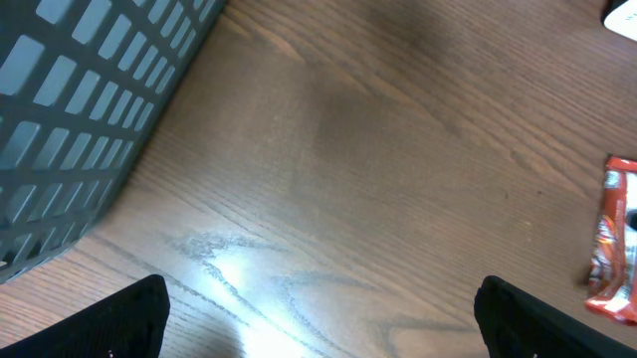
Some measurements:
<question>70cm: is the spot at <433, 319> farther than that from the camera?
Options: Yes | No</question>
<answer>No</answer>
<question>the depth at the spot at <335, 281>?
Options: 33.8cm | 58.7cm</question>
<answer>33.8cm</answer>
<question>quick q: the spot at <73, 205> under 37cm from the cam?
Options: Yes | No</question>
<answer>Yes</answer>
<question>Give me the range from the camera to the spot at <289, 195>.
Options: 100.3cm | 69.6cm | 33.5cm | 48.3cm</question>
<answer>33.5cm</answer>
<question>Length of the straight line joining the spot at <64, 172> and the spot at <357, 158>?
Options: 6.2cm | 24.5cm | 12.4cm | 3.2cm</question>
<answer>24.5cm</answer>
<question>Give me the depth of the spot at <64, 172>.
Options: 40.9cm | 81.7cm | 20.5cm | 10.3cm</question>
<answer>20.5cm</answer>
